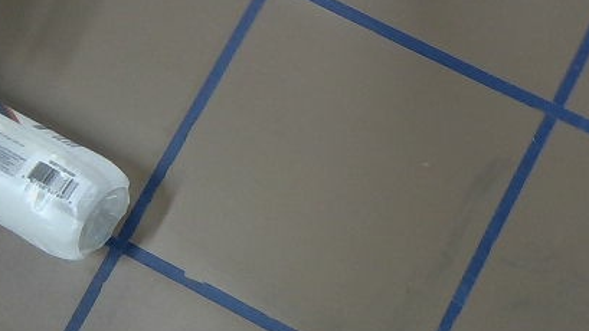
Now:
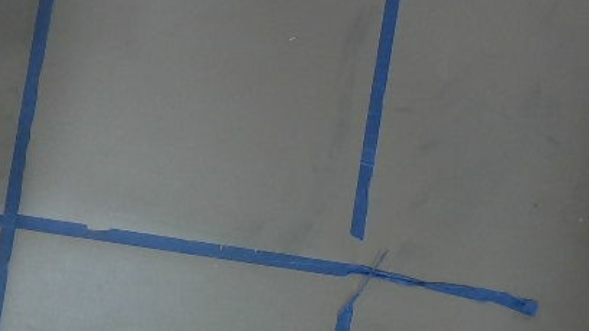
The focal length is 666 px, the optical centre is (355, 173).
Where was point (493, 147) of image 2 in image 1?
[583, 326]
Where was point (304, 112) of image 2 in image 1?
[415, 234]
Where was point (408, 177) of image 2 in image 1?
[493, 327]
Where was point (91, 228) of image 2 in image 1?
[188, 275]
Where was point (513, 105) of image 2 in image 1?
out of view
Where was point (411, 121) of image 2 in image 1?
[512, 275]
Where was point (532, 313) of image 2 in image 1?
out of view
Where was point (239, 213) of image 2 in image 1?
[325, 308]
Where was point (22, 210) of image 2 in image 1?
[134, 239]
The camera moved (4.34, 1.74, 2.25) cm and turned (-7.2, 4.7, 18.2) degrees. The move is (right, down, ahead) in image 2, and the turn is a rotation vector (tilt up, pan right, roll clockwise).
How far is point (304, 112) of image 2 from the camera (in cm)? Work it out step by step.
In image 1: (415, 234)
Lens distortion: small
Corrected for the turn = (415, 234) rotated by (7.2, -4.7, -18.2) degrees = (364, 138)
Parallax in x = 364 - 304 = 60 px
Pixels from centre = 364 - 355 = 9 px
Depth = (focal length × move right - pixels from centre × move ahead) / parallax = (666 × 4.34 - 9 × 2.25) / 60 = (2890.44 - 20.25) / 60 = 2870.19 / 60 = 47.8 cm
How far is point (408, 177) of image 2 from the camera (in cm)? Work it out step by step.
In image 1: (493, 327)
Lens distortion: small
Corrected for the turn = (493, 327) rotated by (7.2, -4.7, -18.2) degrees = (463, 200)
Parallax in x = 463 - 408 = 55 px
Pixels from centre = 463 - 355 = 108 px
Depth = (focal length × move right - pixels from centre × move ahead) / parallax = (666 × 4.34 - 108 × 2.25) / 55 = (2890.44 - 243) / 55 = 2647.44 / 55 = 48.1 cm
